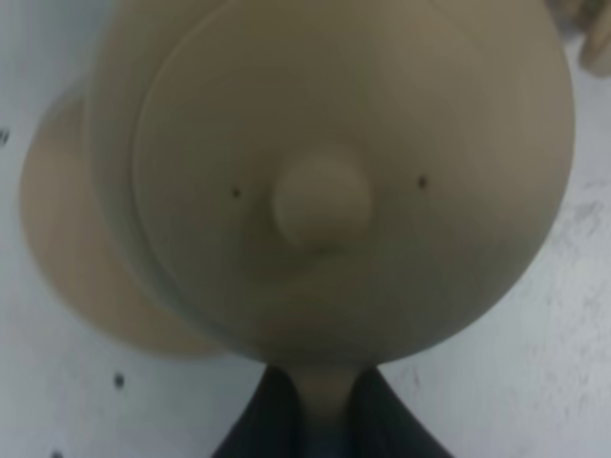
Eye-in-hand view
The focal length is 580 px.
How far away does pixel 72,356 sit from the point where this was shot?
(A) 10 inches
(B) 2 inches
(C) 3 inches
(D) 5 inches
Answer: A
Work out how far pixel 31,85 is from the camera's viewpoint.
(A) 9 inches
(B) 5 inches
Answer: A
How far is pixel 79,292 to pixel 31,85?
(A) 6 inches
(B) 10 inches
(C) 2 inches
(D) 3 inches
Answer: D
